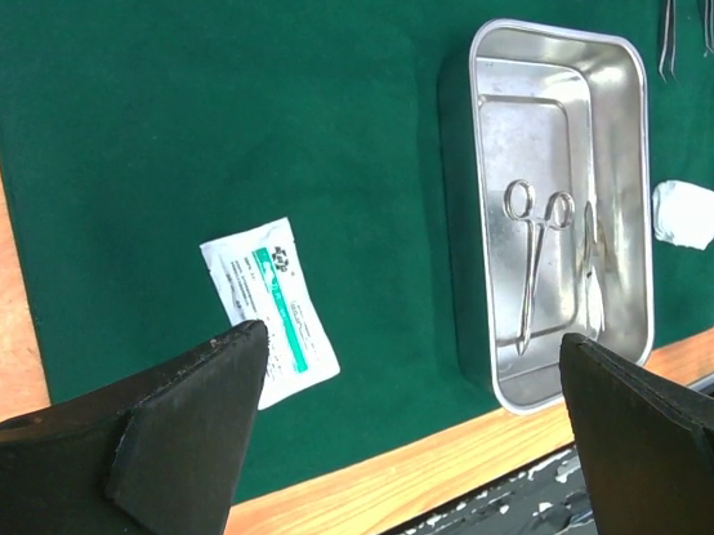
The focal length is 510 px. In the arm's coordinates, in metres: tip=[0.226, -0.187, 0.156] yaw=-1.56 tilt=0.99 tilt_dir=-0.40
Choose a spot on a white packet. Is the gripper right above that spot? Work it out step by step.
White packet: at (253, 266)
Spot straight below the gripper: (276, 310)
Offset right in the picture ≈ -0.013 m
Offset up in the picture ≈ 0.023 m
Picture right, in the arm's axes = (cos(yaw), sin(yaw)) = (cos(-1.56), sin(-1.56)) = (0.011, -1.000)
Picture up, in the arm's axes = (-sin(yaw), cos(yaw)) = (1.000, 0.011)
Move = offset right * picture right + offset up * picture up = -0.013 * (0.011, -1.000) + 0.023 * (1.000, 0.011) = (0.023, 0.013) m
Target = tip + move = (0.226, -0.187) + (0.023, 0.013) = (0.249, -0.174) m
Length of the move = sqrt(0.023^2 + 0.013^2) = 0.026 m
Lined up (within 0.02 m)? 0.026 >= 0.02, so no
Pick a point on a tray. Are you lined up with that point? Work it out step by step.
Tray: at (544, 102)
Spot straight below the gripper: (276, 310)
Offset right in the picture ≈ 0.192 m
Offset up in the picture ≈ 0.150 m
Picture right, in the arm's axes = (cos(yaw), sin(yaw)) = (cos(-1.56), sin(-1.56)) = (0.011, -1.000)
Picture up, in the arm's axes = (-sin(yaw), cos(yaw)) = (1.000, 0.011)
Move = offset right * picture right + offset up * picture up = 0.192 * (0.011, -1.000) + 0.150 * (1.000, 0.011) = (0.152, -0.190) m
Target = tip + move = (0.226, -0.187) + (0.152, -0.190) = (0.378, -0.377) m
Length of the move = sqrt(0.152^2 + (-0.190)^2) = 0.243 m
Lined up (within 0.02 m)? 0.243 >= 0.02, so no
